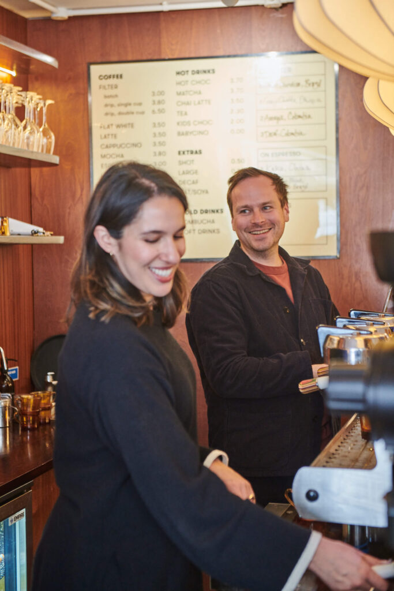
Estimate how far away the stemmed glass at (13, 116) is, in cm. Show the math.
Edges: (16, 86), (15, 147)
True size: about 26.7 cm
Apparent size = sqrt((16 - 15)^2 + (147 - 86)^2) = 61 px
Focal length: about 640 px
Distance = focal length * true size / apparent size = 640 * 26.7 / 61 = 280.1 cm
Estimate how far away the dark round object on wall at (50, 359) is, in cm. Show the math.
Edges: (51, 336), (39, 391)
True size: about 28.9 cm
Apparent size = sqrt((51 - 39)^2 + (391 - 336)^2) = 56 px
Distance = focal length * true size / apparent size = 640 * 28.9 / 56 = 330.3 cm
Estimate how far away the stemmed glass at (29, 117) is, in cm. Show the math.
Edges: (31, 91), (28, 150)
True size: about 26.8 cm
Apparent size = sqrt((31 - 28)^2 + (150 - 91)^2) = 59 px
Distance = focal length * true size / apparent size = 640 * 26.8 / 59 = 290.7 cm
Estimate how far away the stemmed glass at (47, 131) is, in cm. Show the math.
Edges: (46, 99), (48, 154)
True size: about 25.5 cm
Apparent size = sqrt((48 - 46)^2 + (154 - 99)^2) = 55 px
Distance = focal length * true size / apparent size = 640 * 25.5 / 55 = 296.7 cm
